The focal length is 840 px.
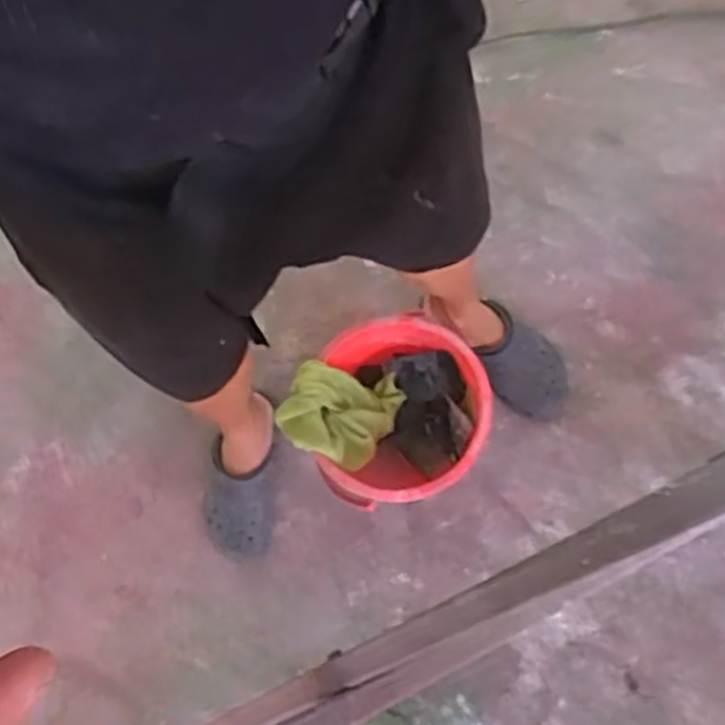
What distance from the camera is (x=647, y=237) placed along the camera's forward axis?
1.429m

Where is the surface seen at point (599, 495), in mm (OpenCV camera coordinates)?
(362, 205, 1289)

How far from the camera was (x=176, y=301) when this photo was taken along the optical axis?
60.2cm

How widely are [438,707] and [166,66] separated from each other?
108.9 cm

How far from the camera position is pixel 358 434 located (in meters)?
1.162

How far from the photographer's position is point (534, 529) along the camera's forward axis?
127.2cm

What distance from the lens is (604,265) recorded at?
4.637 feet

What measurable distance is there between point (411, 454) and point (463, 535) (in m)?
0.181

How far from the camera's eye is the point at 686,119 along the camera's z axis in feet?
4.896

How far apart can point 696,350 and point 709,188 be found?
0.948 ft

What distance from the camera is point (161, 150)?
1.371ft

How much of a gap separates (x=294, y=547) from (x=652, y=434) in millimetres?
585

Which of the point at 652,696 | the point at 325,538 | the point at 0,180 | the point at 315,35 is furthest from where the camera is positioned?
the point at 325,538

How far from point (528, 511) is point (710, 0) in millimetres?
1005

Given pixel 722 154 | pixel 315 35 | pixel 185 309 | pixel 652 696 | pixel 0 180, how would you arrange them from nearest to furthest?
pixel 315 35 < pixel 0 180 < pixel 185 309 < pixel 652 696 < pixel 722 154

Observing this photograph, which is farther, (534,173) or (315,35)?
(534,173)

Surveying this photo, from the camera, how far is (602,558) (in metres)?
0.488

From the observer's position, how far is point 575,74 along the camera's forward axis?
1.513m

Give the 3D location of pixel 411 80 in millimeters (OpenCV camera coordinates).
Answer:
(33, -190, 583)

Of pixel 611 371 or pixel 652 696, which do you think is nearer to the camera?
pixel 652 696

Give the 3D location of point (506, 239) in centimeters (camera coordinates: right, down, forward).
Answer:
(24.9, -21.1, 148.3)

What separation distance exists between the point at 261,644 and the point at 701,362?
2.687 feet

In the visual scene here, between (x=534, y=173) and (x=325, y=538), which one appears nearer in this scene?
(x=325, y=538)
